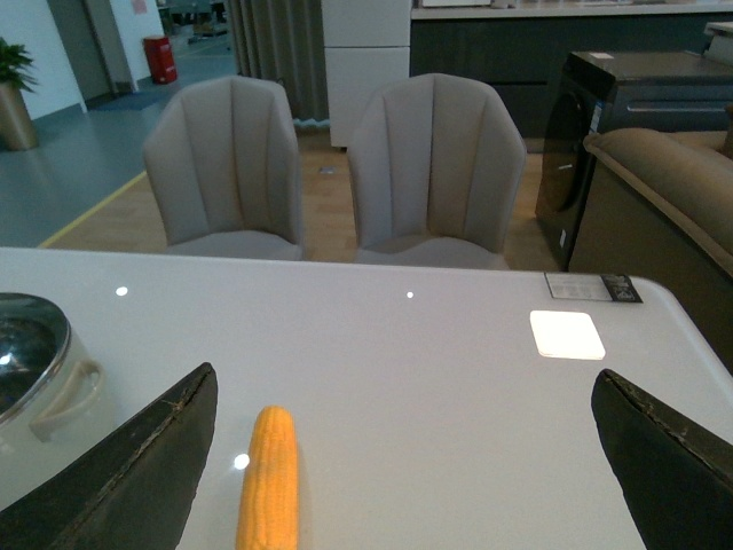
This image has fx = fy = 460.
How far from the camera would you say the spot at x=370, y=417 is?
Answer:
~0.520 m
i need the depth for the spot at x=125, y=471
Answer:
~0.068 m
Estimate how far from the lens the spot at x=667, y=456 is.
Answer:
~0.078 m
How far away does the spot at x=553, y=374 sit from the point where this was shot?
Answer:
~0.584 m
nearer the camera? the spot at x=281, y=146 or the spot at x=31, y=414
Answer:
The spot at x=31, y=414
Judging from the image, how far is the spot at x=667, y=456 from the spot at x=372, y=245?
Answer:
~1.293 m
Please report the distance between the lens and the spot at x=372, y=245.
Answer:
~1.364 m
